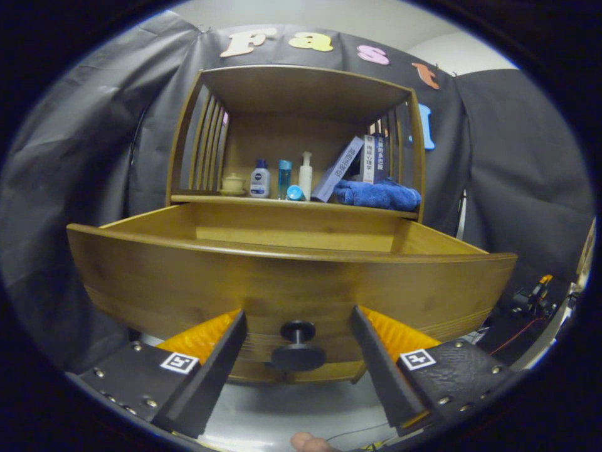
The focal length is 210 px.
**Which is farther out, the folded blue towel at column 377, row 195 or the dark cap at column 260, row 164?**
dark cap

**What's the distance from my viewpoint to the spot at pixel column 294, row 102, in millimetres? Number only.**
552

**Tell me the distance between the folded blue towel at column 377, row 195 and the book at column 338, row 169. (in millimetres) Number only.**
202

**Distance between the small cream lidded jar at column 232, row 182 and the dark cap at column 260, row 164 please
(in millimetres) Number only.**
111

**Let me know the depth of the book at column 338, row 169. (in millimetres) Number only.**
557

